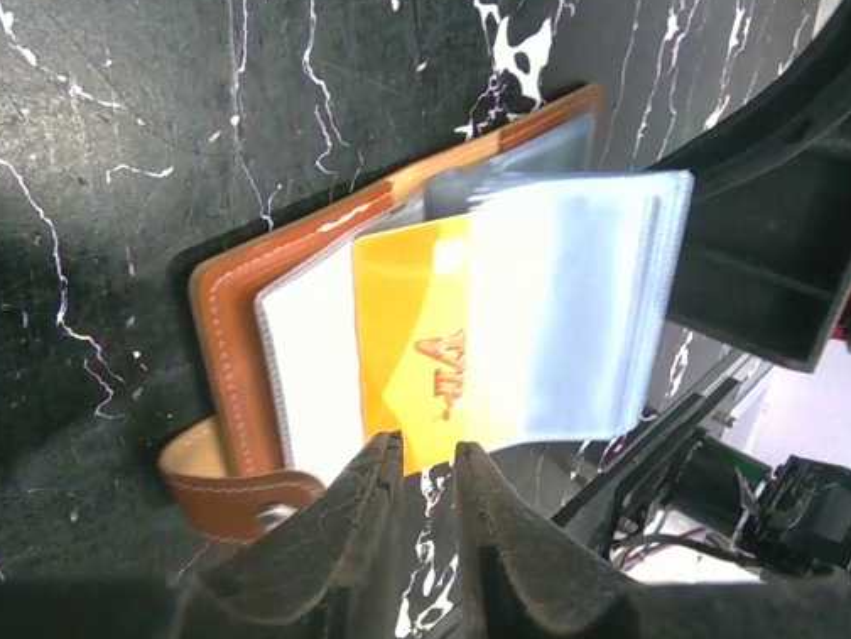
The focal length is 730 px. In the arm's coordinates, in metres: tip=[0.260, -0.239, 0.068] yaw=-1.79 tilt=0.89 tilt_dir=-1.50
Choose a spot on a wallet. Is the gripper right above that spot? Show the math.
Wallet: at (232, 480)
Going straight down, the gripper lands at: (283, 364)
Gap right in the picture: about -0.024 m
Gap up in the picture: about -0.015 m
Picture right, in the arm's axes = (cos(yaw), sin(yaw)) = (cos(-1.79), sin(-1.79)) = (-0.217, -0.976)
Picture up, in the arm's axes = (-sin(yaw), cos(yaw)) = (0.976, -0.217)
Move = gap right * picture right + gap up * picture up = -0.024 * (-0.217, -0.976) + (-0.015) * (0.976, -0.217) = (-0.009, 0.027) m
New position = tip + move = (0.260, -0.239) + (-0.009, 0.027) = (0.251, -0.212) m
Distance to move = sqrt((-0.009)^2 + 0.027^2) = 0.028 m
Lined up (within 0.02 m)? 0.028 >= 0.02, so no
